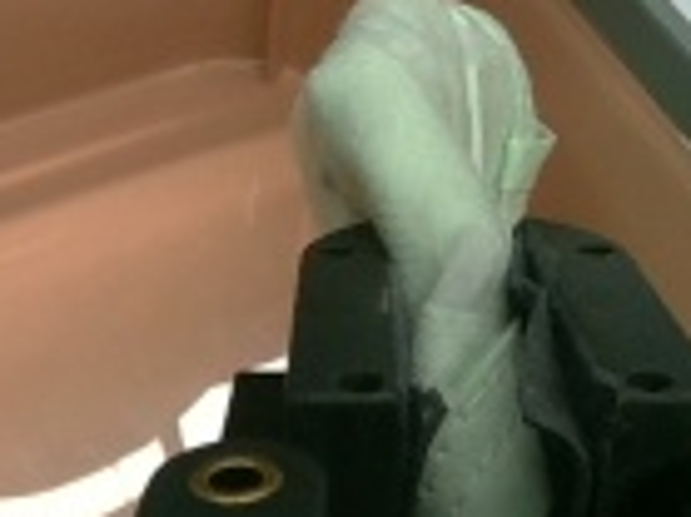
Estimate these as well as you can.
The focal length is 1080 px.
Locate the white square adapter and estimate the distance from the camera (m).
I can't find the white square adapter in this picture.
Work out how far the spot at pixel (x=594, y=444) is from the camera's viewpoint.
0.08m.
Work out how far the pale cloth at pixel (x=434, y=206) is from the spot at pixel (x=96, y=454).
0.13m.
